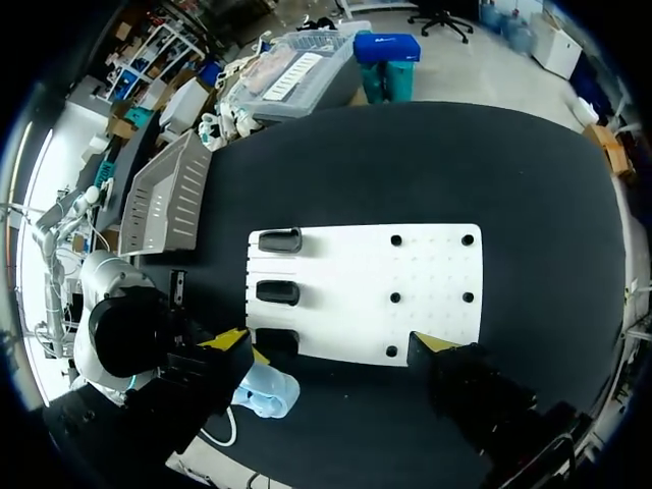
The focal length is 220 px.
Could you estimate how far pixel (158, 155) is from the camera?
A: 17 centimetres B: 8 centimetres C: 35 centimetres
C: 35 centimetres
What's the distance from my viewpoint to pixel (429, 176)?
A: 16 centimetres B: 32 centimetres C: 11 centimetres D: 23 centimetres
D: 23 centimetres
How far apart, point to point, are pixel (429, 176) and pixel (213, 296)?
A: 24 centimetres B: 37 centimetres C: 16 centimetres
B: 37 centimetres
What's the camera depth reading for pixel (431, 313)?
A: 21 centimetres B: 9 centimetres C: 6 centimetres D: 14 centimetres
A: 21 centimetres
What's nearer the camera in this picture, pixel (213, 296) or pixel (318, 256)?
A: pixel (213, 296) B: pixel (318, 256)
B: pixel (318, 256)
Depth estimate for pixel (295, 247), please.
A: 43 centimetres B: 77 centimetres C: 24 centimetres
C: 24 centimetres
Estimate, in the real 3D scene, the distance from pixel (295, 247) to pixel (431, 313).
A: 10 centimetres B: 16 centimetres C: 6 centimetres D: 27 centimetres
B: 16 centimetres
